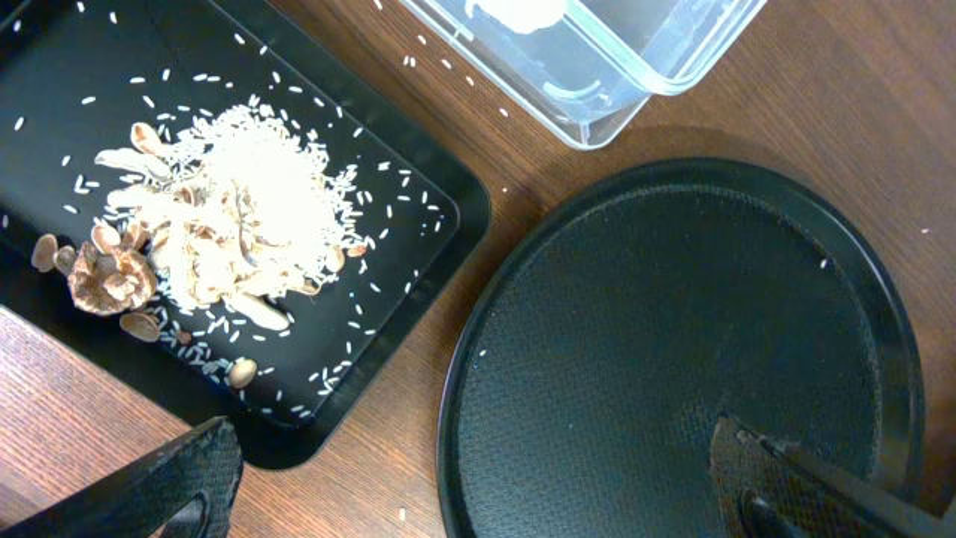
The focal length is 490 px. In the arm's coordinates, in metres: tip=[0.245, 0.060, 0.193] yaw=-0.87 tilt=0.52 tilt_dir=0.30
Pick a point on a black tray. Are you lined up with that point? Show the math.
Black tray: at (75, 54)
Where the gripper would land: (407, 337)
Gap right in the image: about -0.177 m
Gap up in the image: about 0.150 m
Image right, in the arm's axes = (cos(yaw), sin(yaw)) = (cos(-0.87), sin(-0.87)) = (0.645, -0.764)
Image up, in the arm's axes = (-sin(yaw), cos(yaw)) = (0.764, 0.645)
Move = gap right * image right + gap up * image up = -0.177 * (0.645, -0.764) + 0.150 * (0.764, 0.645) = (0.000, 0.232) m
Goal = tip + move = (0.245, 0.060) + (0.000, 0.232) = (0.245, 0.292) m
Length of the move = sqrt(0.000^2 + 0.232^2) = 0.232 m
Lined up (within 0.02 m)? 0.232 >= 0.02, so no
